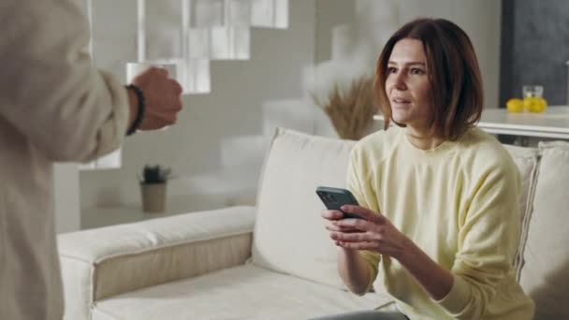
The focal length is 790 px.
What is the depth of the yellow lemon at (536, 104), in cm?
387.9
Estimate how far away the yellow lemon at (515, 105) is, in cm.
388.9
